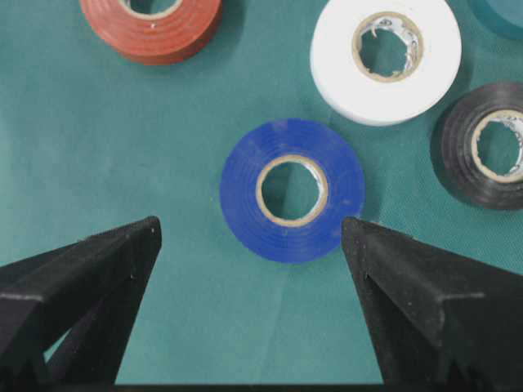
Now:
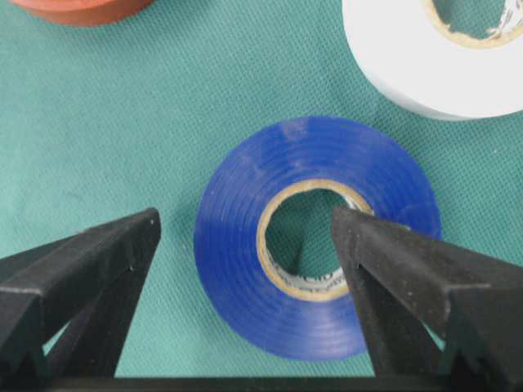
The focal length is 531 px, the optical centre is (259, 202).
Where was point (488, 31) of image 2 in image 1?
[393, 72]
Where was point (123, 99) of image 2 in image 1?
[178, 108]
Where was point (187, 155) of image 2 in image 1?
[215, 143]
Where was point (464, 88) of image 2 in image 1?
[377, 104]
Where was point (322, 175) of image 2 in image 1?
[295, 152]
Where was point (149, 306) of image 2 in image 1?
[188, 235]
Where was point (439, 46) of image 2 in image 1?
[362, 80]
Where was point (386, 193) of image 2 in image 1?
[332, 163]
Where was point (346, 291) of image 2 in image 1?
[309, 220]
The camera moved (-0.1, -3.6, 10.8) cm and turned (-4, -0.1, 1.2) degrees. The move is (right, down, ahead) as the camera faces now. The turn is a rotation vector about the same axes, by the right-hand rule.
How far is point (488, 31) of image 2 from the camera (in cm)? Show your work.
Match in image 1: (393, 72)
Lens distortion: small
With the camera's turn undone = (393, 72) rotated by (4, 0.1, -1.2) degrees = (393, 29)
Parallax in x = 393 − 488 = -95 px
Pixels from centre = 393 − 259 = 134 px
Depth = (focal length × move right − pixels from centre × move ahead) / parallax = (531 × (-0.1) − 134 × 10.8) / (-95) = (-53.1 − 1447.2) / (-95) = -1500.3 / (-95) = 15.8 cm
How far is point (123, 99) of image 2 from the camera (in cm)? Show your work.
Match in image 1: (178, 108)
Lens distortion: small
With the camera's turn undone = (178, 108) rotated by (4, 0.1, -1.2) degrees = (175, 71)
Parallax in x = 175 − 123 = 52 px
Pixels from centre = 175 − 259 = -84 px
Depth = (focal length × move right − pixels from centre × move ahead) / parallax = (531 × (-0.1) − (-84) × 10.8) / 52 = (-53.1 − (-907.2)) / 52 = 854.1 / 52 = 16.4 cm
